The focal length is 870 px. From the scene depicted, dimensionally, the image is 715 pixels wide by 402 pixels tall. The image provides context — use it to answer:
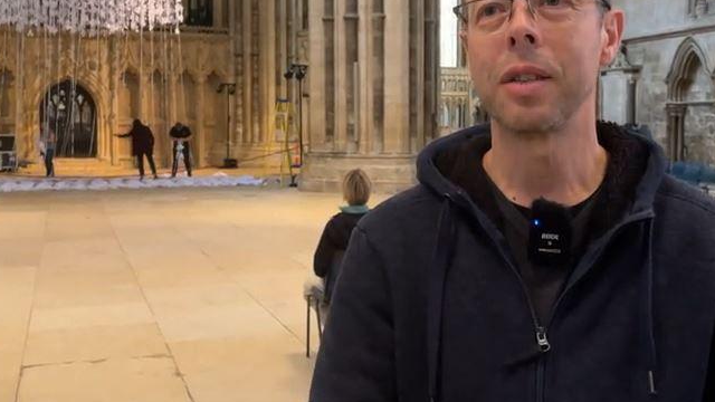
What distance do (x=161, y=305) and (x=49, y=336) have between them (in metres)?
1.18

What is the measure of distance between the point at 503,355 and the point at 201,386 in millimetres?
4187

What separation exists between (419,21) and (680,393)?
16.8 m

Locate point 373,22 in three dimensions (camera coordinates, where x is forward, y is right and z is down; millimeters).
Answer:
(17222, 325, -3570)

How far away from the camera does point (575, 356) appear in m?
1.28

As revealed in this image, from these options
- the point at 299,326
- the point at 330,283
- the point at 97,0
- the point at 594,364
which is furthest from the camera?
the point at 97,0

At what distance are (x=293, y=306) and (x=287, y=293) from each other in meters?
0.55

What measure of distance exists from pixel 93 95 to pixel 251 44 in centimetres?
506

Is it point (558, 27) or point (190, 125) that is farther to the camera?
point (190, 125)

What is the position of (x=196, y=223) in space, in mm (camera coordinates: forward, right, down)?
(13001, -2385, 334)

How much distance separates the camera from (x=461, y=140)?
5.05 ft

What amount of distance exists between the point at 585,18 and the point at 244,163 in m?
26.4

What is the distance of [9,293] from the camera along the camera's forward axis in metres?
8.08

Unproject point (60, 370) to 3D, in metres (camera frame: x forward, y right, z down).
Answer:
(5.63, -1.87, 1.07)

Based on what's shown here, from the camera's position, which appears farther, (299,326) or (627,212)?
(299,326)

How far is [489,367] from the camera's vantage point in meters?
1.30

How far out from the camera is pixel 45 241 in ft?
37.2

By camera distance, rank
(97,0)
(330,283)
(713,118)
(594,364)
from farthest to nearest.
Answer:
(97,0)
(713,118)
(330,283)
(594,364)

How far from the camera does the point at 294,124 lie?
28.4 metres

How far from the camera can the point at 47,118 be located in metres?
24.2

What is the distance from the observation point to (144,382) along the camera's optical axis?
5344 millimetres

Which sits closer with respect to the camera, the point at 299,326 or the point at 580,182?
the point at 580,182

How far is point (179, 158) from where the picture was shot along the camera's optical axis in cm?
2537
